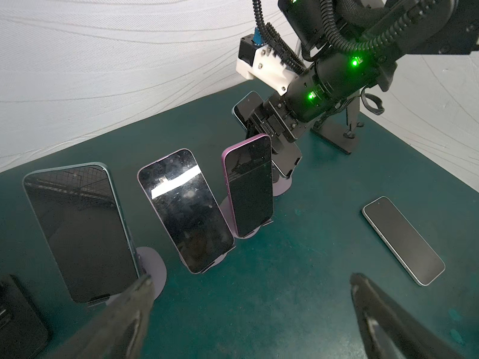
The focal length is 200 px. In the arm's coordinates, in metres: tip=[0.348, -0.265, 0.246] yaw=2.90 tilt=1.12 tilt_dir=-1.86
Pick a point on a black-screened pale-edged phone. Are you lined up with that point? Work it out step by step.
Black-screened pale-edged phone: at (415, 255)
Spot straight below the gripper: (230, 322)
Gap right in the picture: about 0.325 m
Gap up in the picture: about 0.091 m
Picture right, in the arm's axes = (cos(yaw), sin(yaw)) = (cos(2.90), sin(2.90)) = (-0.971, 0.239)
Picture up, in the arm's axes = (-sin(yaw), cos(yaw)) = (-0.239, -0.971)
Move = gap right * picture right + gap up * picture up = 0.325 * (-0.971, 0.239) + 0.091 * (-0.239, -0.971) = (-0.337, -0.011) m
New position = tip + move = (0.348, -0.265) + (-0.337, -0.011) = (0.011, -0.276) m
Length of the move = sqrt((-0.337)^2 + (-0.011)^2) = 0.337 m
Lined up (within 0.02 m)? 0.337 >= 0.02, so no
